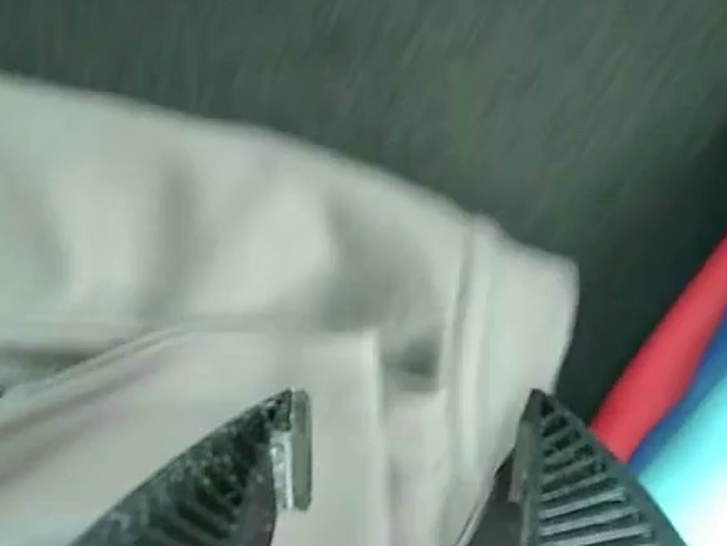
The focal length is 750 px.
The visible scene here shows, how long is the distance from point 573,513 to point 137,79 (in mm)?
140

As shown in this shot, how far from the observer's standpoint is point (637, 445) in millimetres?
194

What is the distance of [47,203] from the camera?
0.182 meters

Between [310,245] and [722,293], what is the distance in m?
0.106

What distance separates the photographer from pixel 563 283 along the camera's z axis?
19.7 centimetres

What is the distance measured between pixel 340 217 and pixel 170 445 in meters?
0.069

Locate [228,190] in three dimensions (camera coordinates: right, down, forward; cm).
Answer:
(-3.3, -2.0, 18.6)

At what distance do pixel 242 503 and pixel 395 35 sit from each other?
0.127 m

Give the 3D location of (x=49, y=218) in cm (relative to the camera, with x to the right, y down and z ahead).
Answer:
(-7.7, -1.3, 18.3)

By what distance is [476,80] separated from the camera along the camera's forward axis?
0.611ft

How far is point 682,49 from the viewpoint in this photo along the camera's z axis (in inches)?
7.55

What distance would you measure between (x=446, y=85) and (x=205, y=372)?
3.52 inches

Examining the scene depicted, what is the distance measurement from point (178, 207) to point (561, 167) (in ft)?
0.315

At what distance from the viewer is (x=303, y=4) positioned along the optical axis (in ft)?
0.586

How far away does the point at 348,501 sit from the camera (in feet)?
0.529

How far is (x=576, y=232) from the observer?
0.192 meters

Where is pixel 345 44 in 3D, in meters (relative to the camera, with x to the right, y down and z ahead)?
(-0.004, -0.054, 0.181)

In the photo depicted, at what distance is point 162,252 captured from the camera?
0.186 meters
